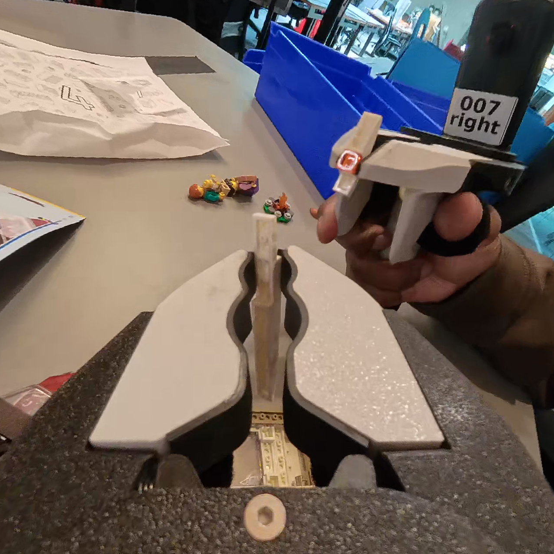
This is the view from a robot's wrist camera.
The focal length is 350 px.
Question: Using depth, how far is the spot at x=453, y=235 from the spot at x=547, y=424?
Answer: It comes to 41.4 cm.

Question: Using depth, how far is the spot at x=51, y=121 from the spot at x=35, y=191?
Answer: It comes to 5.8 cm.

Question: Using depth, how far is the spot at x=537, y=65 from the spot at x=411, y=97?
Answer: It comes to 74.1 cm.

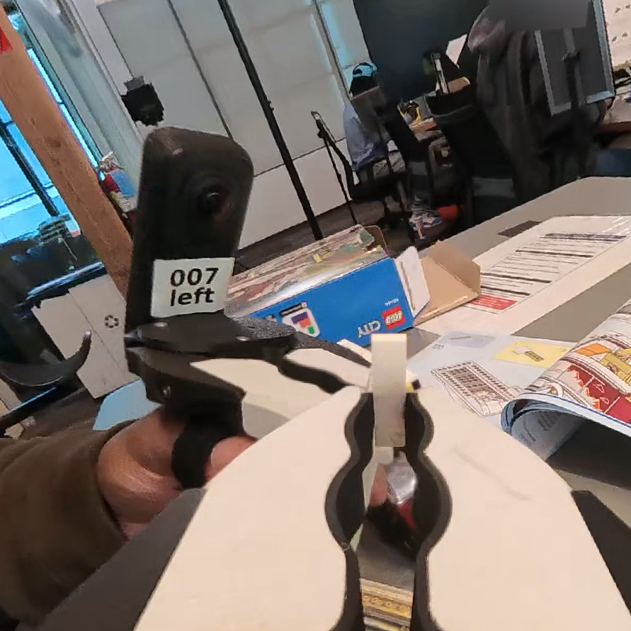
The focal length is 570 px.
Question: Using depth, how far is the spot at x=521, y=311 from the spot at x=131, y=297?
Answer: It comes to 34.8 cm.

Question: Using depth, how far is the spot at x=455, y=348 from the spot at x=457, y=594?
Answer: It comes to 42.5 cm.

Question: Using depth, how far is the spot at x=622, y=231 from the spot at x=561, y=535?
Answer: It comes to 60.1 cm.

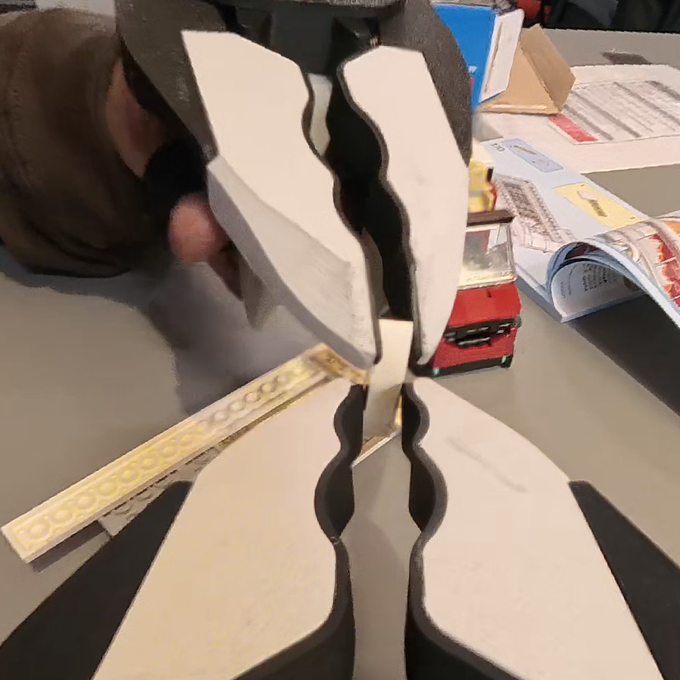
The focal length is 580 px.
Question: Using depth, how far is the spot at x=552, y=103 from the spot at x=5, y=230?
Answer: It comes to 45.6 cm.

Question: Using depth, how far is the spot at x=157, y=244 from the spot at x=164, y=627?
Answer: It comes to 30.0 cm.

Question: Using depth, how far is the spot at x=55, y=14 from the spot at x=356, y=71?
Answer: It comes to 17.5 cm.

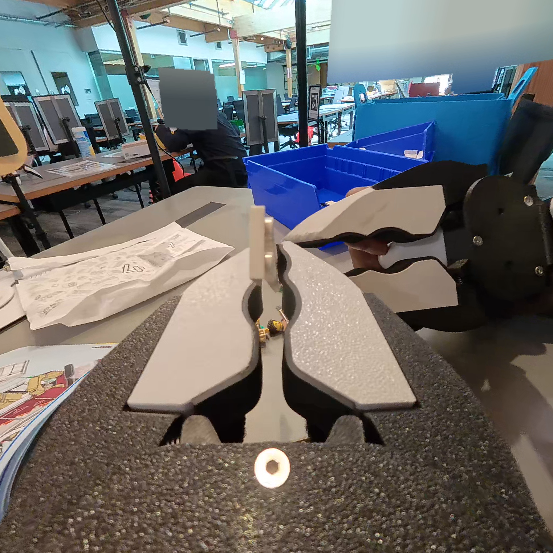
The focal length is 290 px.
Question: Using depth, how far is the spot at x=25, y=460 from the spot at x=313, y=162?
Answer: It comes to 66.3 cm.

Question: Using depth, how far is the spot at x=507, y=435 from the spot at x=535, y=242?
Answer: It comes to 13.4 cm.

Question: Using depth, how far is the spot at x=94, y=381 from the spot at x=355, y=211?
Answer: It comes to 13.0 cm.

